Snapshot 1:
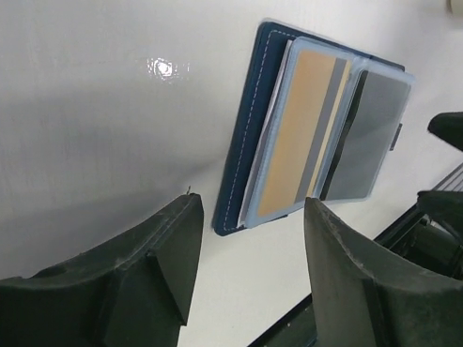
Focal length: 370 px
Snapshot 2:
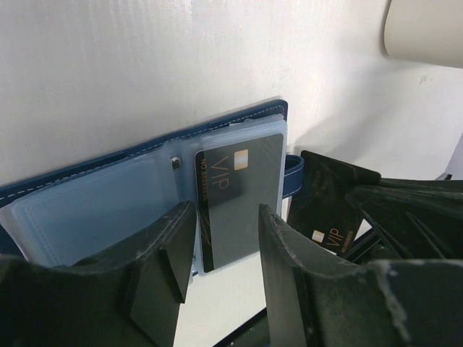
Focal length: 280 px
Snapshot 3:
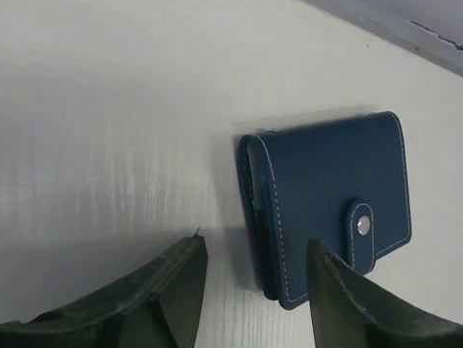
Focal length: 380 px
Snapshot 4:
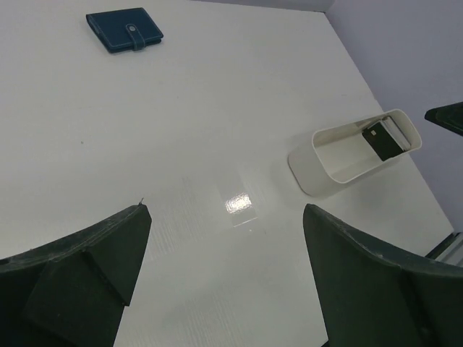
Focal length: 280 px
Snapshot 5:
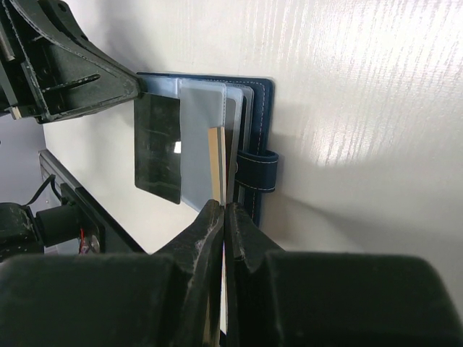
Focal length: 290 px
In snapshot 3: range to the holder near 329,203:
17.6 cm
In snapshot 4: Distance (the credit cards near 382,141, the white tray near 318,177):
26.5 cm
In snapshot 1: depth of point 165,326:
10.1 cm
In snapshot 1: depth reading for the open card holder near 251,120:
16.8 cm
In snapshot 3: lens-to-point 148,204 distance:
15.0 cm
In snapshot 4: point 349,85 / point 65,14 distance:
65.2 cm
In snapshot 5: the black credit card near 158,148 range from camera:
24.3 cm
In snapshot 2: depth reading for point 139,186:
13.0 cm
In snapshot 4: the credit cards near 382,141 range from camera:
64.2 cm
